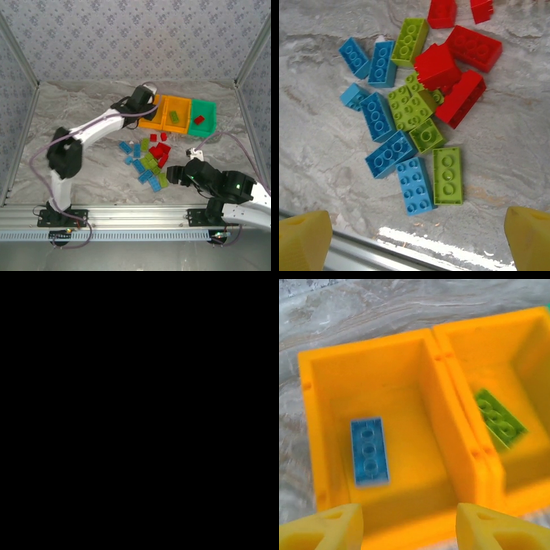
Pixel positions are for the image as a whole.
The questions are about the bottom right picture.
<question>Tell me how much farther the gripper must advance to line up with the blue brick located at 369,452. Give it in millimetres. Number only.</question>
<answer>134</answer>
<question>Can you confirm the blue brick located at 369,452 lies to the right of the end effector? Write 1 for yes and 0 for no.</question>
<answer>0</answer>
